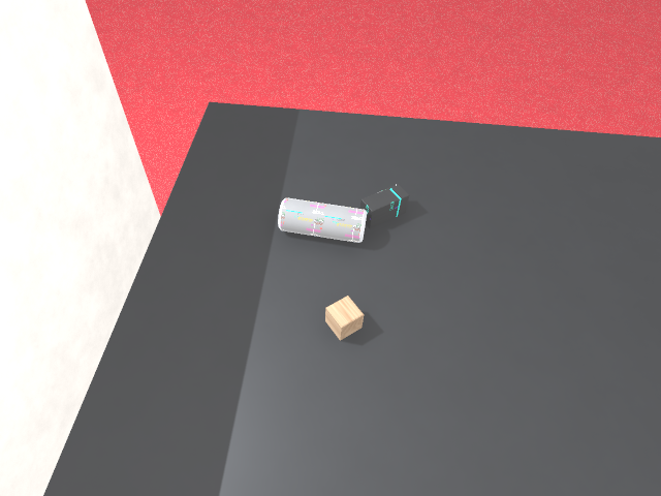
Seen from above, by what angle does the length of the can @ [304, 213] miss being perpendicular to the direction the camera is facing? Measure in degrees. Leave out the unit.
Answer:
10
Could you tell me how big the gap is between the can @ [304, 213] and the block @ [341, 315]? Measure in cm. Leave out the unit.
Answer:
11.2
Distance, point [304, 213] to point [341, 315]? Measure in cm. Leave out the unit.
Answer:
18.1
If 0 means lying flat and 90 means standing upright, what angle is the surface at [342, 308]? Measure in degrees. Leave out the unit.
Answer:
0
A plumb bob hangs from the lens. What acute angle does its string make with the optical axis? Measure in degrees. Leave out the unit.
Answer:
39
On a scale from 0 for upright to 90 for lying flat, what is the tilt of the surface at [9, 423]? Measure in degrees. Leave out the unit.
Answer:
0
